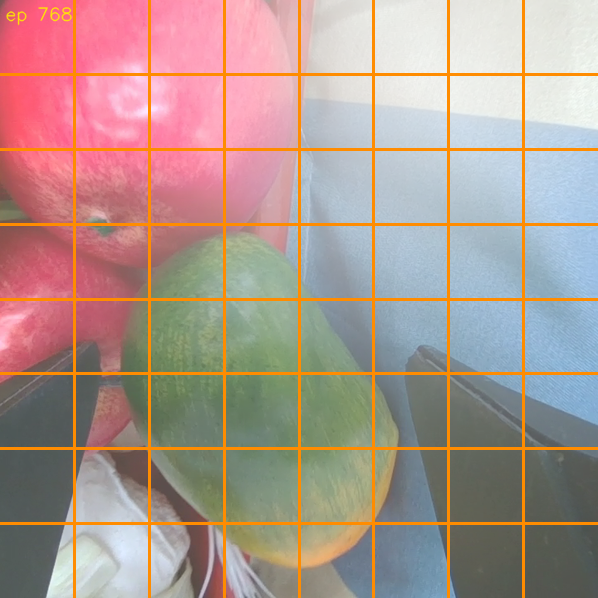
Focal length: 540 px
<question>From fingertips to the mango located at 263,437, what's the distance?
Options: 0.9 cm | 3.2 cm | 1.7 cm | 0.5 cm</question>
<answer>3.2 cm</answer>
